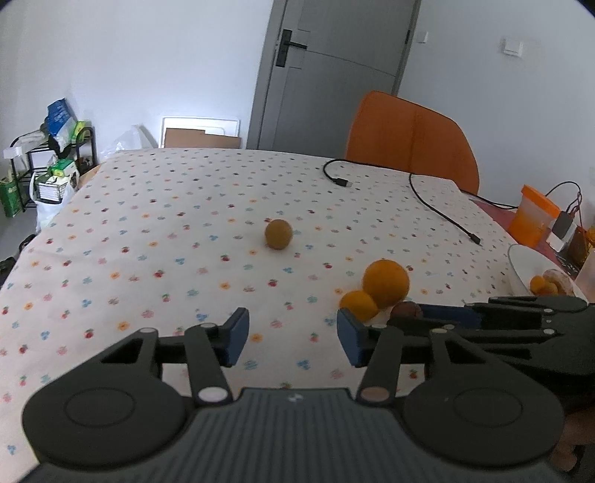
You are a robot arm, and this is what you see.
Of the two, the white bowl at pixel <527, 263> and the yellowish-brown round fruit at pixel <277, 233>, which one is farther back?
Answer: the white bowl
